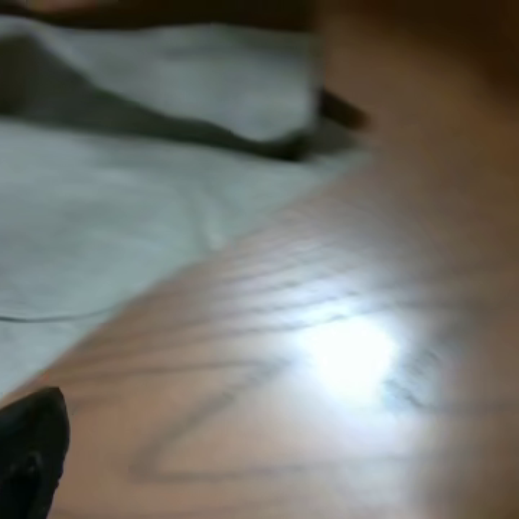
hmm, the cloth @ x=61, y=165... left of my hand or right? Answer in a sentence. Horizontally, the cloth @ x=61, y=165 is offset from the gripper to the left.
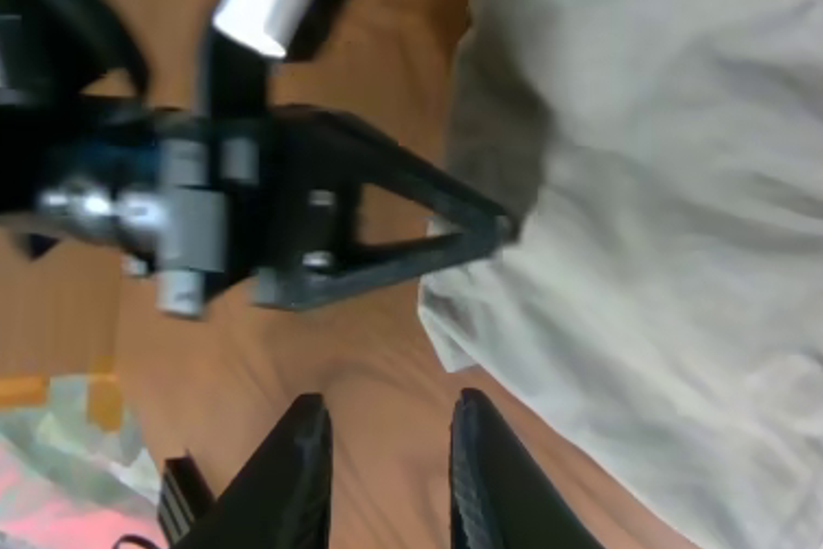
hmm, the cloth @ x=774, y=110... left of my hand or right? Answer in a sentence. Horizontally, the cloth @ x=774, y=110 is offset from the gripper to the right.
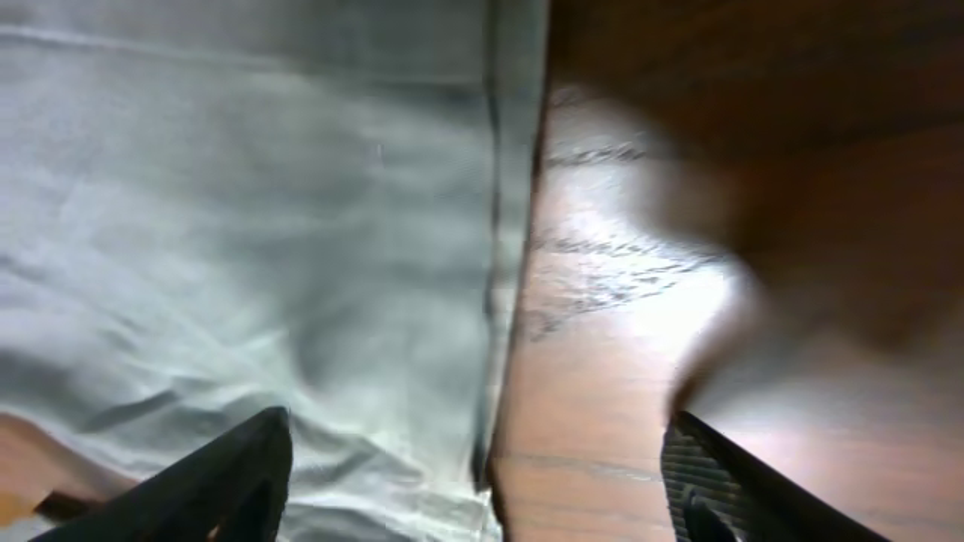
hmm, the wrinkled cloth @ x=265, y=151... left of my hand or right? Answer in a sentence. Horizontally, the wrinkled cloth @ x=265, y=151 is offset from the gripper to the left.
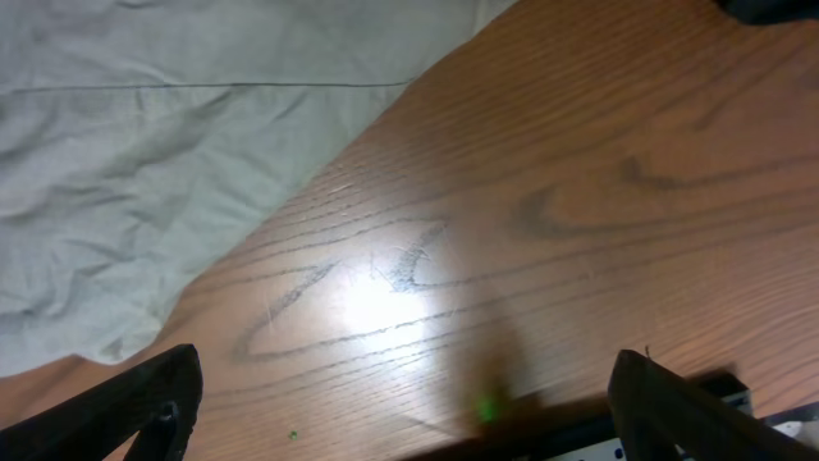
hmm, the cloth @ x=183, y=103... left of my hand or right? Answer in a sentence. Horizontally, the cloth @ x=183, y=103 is offset from the gripper to the left.
